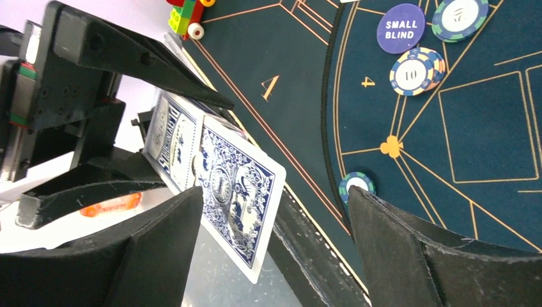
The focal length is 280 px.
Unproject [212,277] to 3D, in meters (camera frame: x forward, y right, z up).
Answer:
(0.604, -0.139, -0.262)

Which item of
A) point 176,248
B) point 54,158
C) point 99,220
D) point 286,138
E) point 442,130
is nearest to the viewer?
point 176,248

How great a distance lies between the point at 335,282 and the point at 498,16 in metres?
0.342

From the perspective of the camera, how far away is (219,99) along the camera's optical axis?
0.207 m

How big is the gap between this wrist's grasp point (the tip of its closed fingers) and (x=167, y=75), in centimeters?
10.5

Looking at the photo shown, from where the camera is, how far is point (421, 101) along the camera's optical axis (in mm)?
275

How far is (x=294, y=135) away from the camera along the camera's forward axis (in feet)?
1.310

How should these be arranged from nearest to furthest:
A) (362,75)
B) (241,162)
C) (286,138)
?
1. (241,162)
2. (362,75)
3. (286,138)

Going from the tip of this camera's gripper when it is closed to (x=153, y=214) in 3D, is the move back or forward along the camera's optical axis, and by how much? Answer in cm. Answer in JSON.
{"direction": "back", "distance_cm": 4.9}

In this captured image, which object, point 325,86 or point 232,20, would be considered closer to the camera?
point 325,86

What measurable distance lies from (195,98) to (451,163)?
0.785 ft

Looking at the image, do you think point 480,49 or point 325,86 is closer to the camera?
point 480,49

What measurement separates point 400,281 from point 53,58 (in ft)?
0.566

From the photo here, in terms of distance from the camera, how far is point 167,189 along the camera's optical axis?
698 millimetres

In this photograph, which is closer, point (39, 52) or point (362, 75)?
point (39, 52)

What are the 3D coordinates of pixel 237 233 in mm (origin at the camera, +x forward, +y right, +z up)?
(141, -20, -39)

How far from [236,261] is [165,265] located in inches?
1.96

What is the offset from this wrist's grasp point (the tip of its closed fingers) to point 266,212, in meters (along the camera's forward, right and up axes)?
(-0.023, -0.002, 0.001)

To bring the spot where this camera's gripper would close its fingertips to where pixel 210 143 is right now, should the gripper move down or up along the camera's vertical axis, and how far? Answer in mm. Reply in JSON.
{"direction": "up", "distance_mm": 34}

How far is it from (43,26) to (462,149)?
0.311 m

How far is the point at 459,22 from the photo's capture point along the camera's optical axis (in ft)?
0.778

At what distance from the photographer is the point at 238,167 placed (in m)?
0.139

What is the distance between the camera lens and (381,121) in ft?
1.002

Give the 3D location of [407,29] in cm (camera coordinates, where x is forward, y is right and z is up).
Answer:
(27.2, 13.0, 12.6)

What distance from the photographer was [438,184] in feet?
0.895

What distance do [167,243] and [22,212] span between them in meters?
0.100

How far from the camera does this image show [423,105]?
27.4 centimetres
